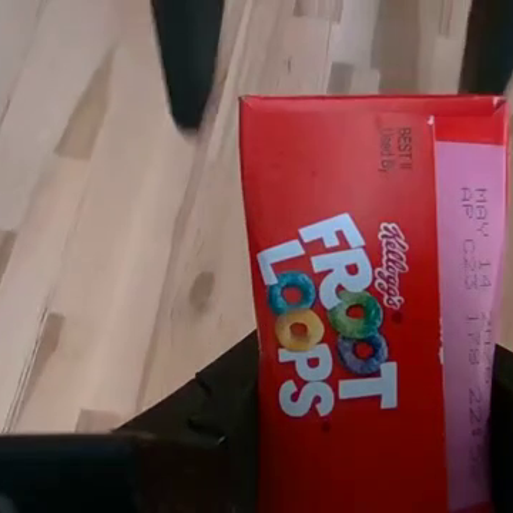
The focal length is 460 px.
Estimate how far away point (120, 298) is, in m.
0.357
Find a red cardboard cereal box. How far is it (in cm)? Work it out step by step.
Pixel: (374, 170)
Edges: (255, 304), (496, 304)
Apparent size = 496 - 255 = 241 px
True size ≈ 3.8 cm
Depth = focal length * true size / apparent size = 460 * 3.8 / 241 = 7.3 cm
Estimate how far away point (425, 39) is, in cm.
41.9
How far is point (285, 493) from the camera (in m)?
0.074
